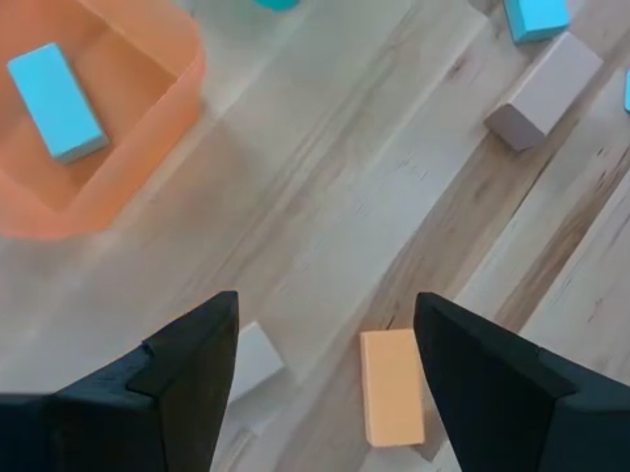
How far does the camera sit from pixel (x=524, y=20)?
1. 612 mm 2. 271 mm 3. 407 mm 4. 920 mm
2. 271 mm
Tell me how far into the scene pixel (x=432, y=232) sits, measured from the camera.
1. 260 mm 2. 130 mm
1. 260 mm
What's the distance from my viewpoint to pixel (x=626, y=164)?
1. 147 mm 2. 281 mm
2. 281 mm
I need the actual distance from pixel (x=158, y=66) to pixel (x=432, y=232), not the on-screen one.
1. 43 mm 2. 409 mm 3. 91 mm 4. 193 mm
4. 193 mm
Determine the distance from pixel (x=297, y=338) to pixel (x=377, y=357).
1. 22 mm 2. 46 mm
2. 46 mm
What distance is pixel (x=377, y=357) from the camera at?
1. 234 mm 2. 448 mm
1. 234 mm
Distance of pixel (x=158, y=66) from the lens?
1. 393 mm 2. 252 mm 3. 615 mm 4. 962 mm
2. 252 mm
